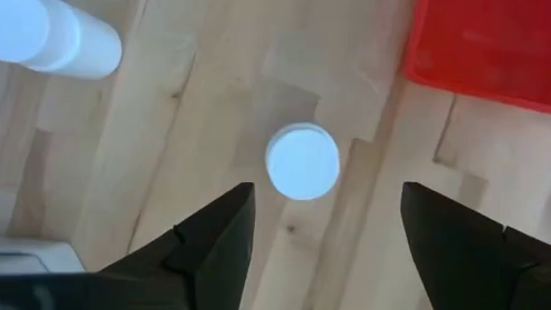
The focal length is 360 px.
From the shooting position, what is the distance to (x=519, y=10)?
223mm

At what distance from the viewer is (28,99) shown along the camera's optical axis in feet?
0.829

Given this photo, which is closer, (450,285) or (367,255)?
(450,285)

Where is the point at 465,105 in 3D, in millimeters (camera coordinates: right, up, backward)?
(130, 34, -235)

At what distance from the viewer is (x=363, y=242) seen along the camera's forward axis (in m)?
0.250

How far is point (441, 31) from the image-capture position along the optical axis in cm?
22.8

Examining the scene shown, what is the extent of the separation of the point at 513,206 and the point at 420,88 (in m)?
0.107

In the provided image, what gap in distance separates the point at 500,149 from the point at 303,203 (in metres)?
0.142

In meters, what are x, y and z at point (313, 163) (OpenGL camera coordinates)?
(0.019, -0.004, -0.177)

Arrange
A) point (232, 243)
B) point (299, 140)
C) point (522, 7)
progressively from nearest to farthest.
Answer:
point (232, 243) → point (299, 140) → point (522, 7)

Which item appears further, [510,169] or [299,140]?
[510,169]

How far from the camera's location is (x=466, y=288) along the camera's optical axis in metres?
0.072

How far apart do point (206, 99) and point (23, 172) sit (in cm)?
13.6

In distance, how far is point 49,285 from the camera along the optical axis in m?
0.037

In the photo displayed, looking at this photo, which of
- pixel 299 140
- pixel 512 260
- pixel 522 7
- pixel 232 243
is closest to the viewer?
pixel 512 260

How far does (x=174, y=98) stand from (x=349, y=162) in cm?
12.6

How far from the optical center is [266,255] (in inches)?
10.06

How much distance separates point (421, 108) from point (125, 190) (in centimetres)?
21.0

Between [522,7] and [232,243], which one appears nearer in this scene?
[232,243]

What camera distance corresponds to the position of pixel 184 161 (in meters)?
0.252

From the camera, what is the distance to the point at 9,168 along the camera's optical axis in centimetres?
26.0

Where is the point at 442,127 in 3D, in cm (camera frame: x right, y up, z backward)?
(11.5, 1.9, -23.8)

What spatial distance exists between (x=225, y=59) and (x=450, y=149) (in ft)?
0.541
